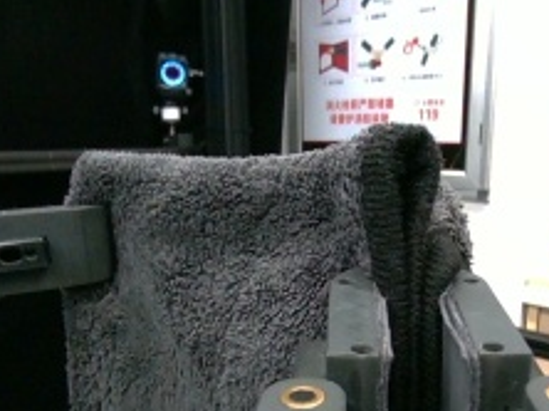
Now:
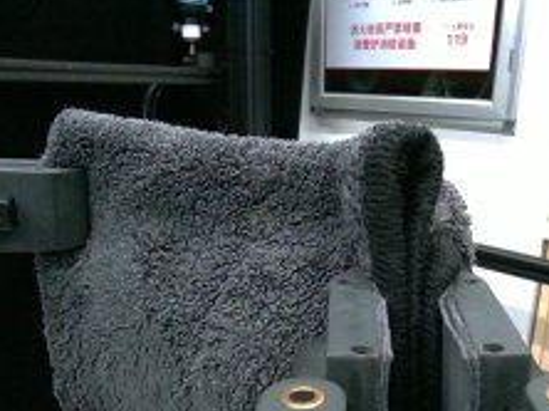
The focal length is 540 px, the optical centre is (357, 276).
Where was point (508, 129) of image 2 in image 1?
[482, 198]
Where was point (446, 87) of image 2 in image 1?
hidden
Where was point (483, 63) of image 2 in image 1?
[454, 136]
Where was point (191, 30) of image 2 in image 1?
[171, 113]
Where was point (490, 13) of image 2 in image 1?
[459, 90]
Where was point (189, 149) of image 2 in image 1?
moved
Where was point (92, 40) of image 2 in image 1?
[73, 128]
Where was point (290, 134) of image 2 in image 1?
hidden
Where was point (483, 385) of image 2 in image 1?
on the gripper
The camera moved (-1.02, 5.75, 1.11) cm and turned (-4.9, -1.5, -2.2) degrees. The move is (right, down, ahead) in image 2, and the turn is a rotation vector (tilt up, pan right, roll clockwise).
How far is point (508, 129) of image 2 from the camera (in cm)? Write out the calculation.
Same point in image 1: (482, 198)
Lens distortion: small
With the camera's turn undone = (482, 198) rotated by (4.9, 1.5, 2.2) degrees = (503, 155)
Parallax in y = 155 - 129 = 26 px
Pixels from centre = 155 - 276 = -121 px
Depth = (focal length × move down - pixels from centre × move ahead) / parallax = (540 × 5.75 - (-121) × 1.11) / 26 = (3105 - (-134.31)) / 26 = 3239.31 / 26 = 124.6 cm
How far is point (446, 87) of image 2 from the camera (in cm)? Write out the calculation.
Same point in image 1: hidden, so can't triangulate
Depth ≈ 132.1 cm
